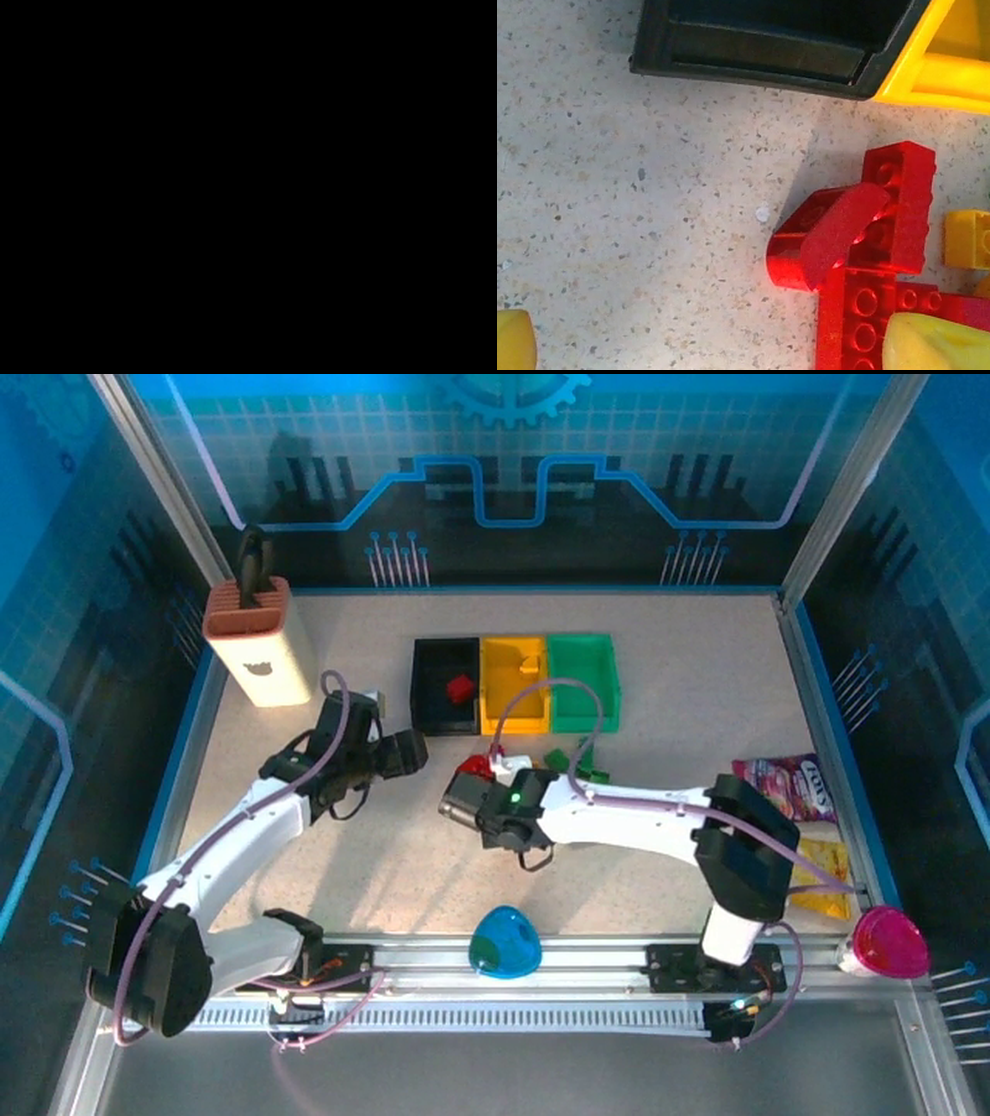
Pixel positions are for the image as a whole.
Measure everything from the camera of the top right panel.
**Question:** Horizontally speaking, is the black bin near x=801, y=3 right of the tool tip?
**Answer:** yes

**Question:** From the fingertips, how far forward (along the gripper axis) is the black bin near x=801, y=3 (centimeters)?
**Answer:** Estimated 20.5cm.

